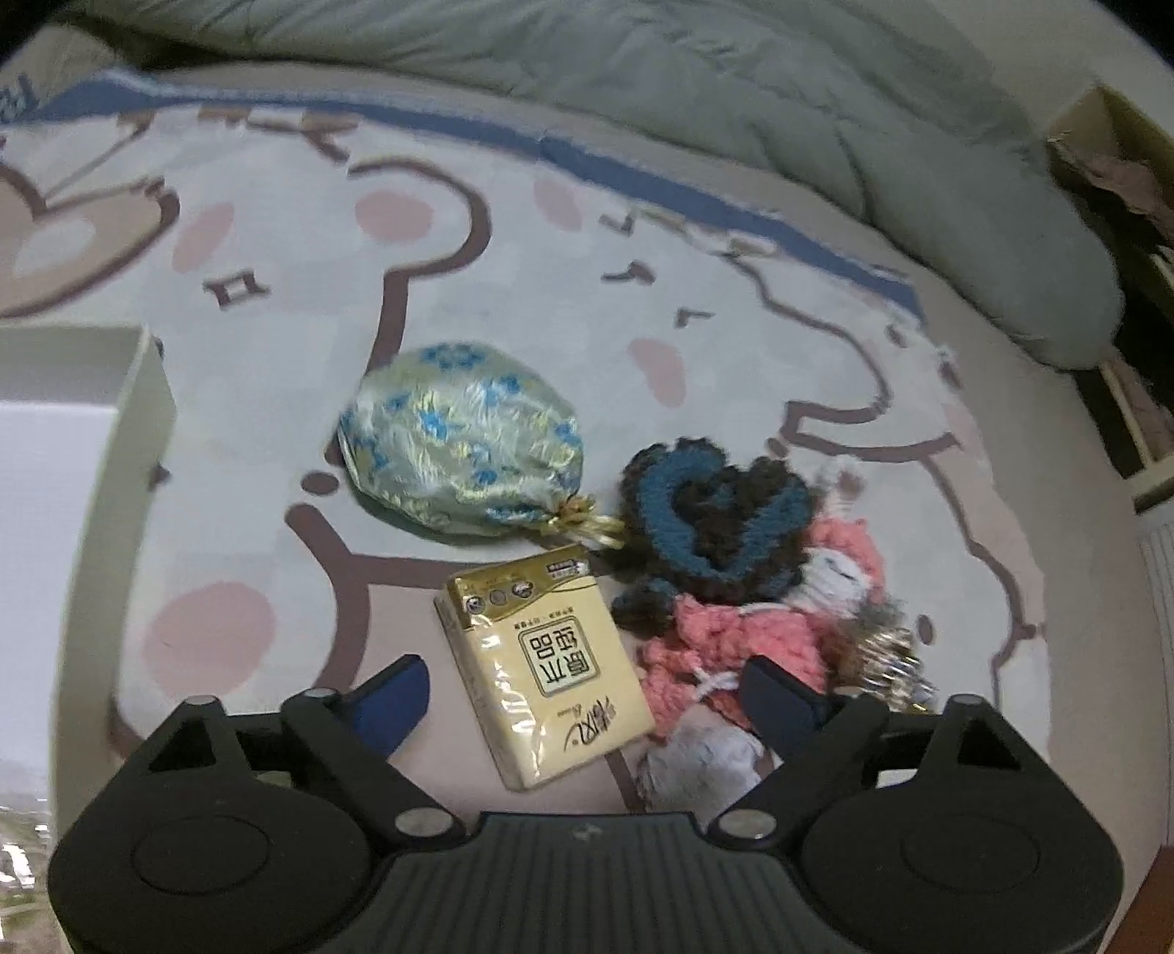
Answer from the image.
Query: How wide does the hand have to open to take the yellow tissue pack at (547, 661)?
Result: 5.4 cm.
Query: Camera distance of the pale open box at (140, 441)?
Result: 13.9 cm.
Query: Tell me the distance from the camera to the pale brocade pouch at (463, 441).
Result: 18.7 cm.
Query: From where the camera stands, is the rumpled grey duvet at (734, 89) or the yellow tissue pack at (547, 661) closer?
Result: The yellow tissue pack.
